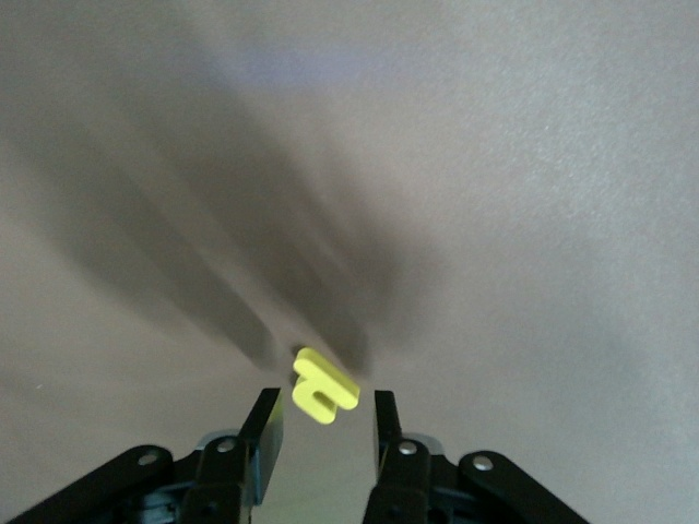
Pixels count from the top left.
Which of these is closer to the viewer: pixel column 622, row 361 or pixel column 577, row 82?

Pixel column 577, row 82

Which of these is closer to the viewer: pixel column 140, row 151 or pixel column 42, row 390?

Pixel column 140, row 151

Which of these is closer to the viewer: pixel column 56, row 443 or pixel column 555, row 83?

Pixel column 555, row 83

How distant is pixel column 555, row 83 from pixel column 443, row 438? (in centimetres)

Around 15.1 centimeters

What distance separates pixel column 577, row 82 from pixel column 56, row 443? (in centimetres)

Around 28.9 centimeters

